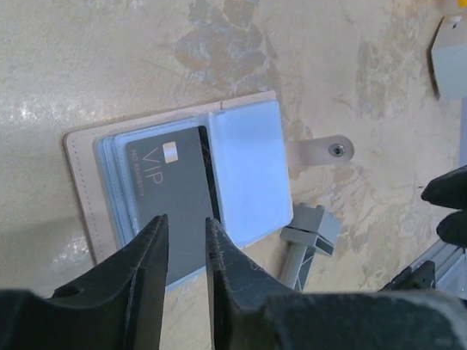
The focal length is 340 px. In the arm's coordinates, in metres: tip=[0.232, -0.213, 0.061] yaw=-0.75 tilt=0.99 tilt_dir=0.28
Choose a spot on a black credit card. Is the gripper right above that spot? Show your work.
Black credit card: pixel (168, 188)
Going straight down, the gripper lands at: (139, 212)
Gap right in the image ≈ 0.017 m
Gap up in the image ≈ 0.012 m
Image right, in the arm's axes = (cos(yaw), sin(yaw)) = (cos(-0.75), sin(-0.75)) = (0.732, -0.682)
Image up, in the arm's axes = (-sin(yaw), cos(yaw)) = (0.682, 0.732)
Move = gap right × image right + gap up × image up = 0.017 × (0.732, -0.682) + 0.012 × (0.682, 0.732) = (0.021, -0.003) m
New position = tip + move = (0.232, -0.213) + (0.021, -0.003) = (0.253, -0.216) m
Length of the move = √(0.021² + (-0.003)²) = 0.021 m
Lined up (within 0.02 m)? 0.021 ≥ 0.02, so no
